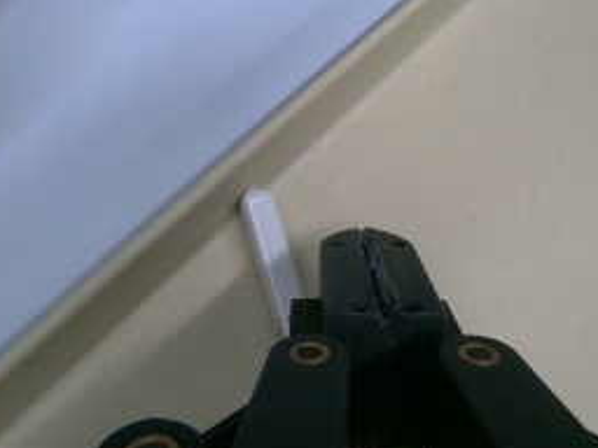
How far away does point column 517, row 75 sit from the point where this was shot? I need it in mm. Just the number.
143

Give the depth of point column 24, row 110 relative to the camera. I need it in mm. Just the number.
126

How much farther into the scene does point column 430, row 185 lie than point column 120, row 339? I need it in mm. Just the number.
21

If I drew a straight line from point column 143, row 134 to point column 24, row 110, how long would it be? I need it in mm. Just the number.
29

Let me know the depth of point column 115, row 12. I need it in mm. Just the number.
138

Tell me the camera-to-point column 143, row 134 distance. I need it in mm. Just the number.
128

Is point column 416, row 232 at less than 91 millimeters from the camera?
Nope.

